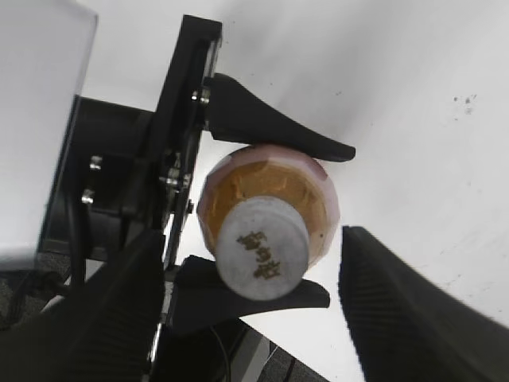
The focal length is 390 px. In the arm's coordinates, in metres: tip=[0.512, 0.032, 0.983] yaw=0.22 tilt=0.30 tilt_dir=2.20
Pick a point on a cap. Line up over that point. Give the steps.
Cap: pixel (262, 247)
Spot straight below the gripper: (252, 258)
Gap right in the picture ≈ 0.003 m
Gap up in the picture ≈ 0.006 m
Picture right, in the arm's axes = (cos(yaw), sin(yaw)) = (cos(0.22), sin(0.22)) = (0.976, 0.218)
Picture up, in the arm's axes = (-sin(yaw), cos(yaw)) = (-0.218, 0.976)
Move = gap right × picture right + gap up × picture up = 0.003 × (0.976, 0.218) + 0.006 × (-0.218, 0.976) = (0.002, 0.007) m
Goal = tip + move = (0.512, 0.032) + (0.002, 0.007) = (0.514, 0.039) m
Length of the move = √(0.002² + 0.007²) = 0.007 m
Lined up before the move (within 0.02 m)? 0.007 < 0.02, so yes
